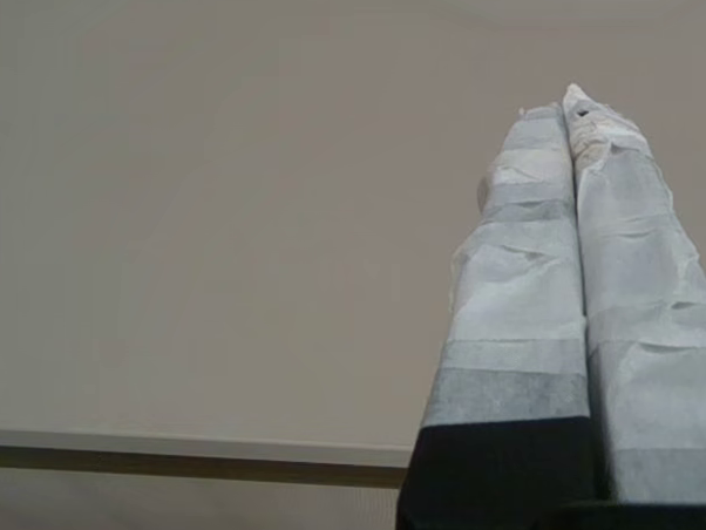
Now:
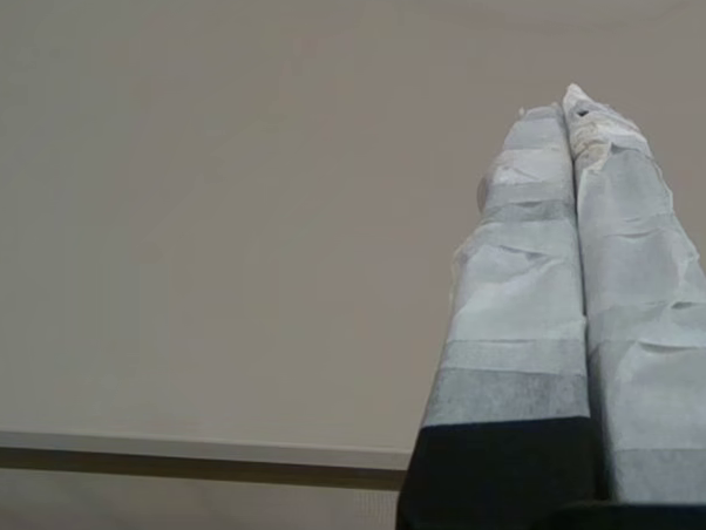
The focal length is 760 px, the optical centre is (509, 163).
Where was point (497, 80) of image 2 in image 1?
[501, 82]
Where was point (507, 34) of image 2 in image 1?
[510, 37]
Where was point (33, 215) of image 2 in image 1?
[41, 218]
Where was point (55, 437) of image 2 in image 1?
[64, 439]
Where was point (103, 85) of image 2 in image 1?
[110, 89]
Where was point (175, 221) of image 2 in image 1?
[181, 223]
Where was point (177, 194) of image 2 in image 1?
[183, 197]
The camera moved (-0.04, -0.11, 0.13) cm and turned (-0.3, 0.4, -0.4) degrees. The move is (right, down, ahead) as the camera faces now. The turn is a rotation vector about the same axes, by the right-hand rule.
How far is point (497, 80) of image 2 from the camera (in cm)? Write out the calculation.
In image 1: (501, 82)
Lens distortion: small
Without the rotation = (501, 82) rotated by (0.3, -0.4, 0.4) degrees = (496, 78)
Parallax in y = 78 − 80 = -2 px, too small to triangulate
Depth ≈ 31.3 cm
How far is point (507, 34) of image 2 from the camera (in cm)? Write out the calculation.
In image 1: (510, 37)
Lens distortion: small
Without the rotation = (510, 37) rotated by (0.3, -0.4, 0.4) degrees = (506, 33)
Parallax in x = 506 − 507 = -1 px, too small to triangulate
Depth ≈ 32.8 cm
